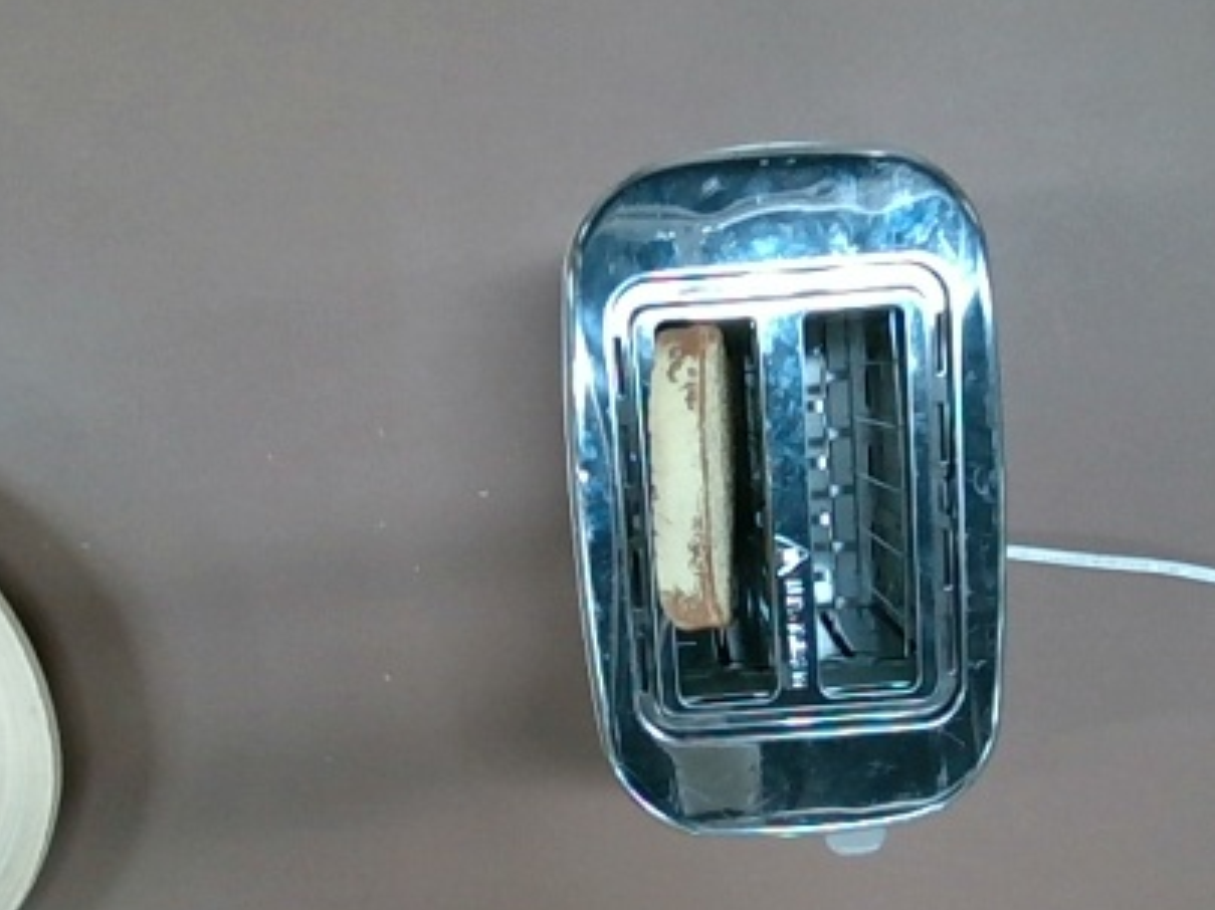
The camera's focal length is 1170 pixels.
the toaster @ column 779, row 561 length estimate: 247 millimetres
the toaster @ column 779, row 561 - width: 153 millimetres
